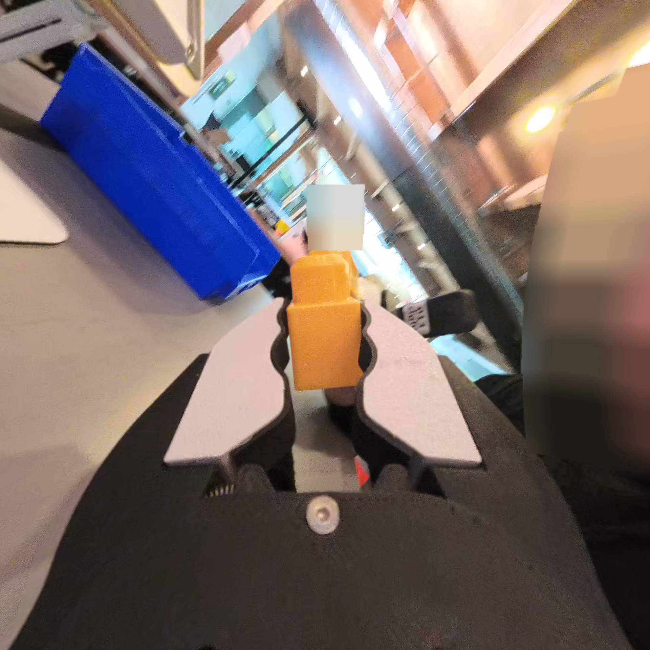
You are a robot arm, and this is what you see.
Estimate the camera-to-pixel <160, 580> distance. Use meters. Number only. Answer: 0.041
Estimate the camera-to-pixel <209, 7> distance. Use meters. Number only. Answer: 4.842
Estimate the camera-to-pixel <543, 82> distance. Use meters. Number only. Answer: 2.458
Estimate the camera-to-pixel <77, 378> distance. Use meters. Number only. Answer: 0.165
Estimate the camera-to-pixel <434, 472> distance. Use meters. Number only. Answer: 0.060
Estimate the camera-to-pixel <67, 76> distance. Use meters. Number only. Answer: 0.295
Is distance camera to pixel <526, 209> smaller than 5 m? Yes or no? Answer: Yes
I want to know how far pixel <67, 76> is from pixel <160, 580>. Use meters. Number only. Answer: 0.473
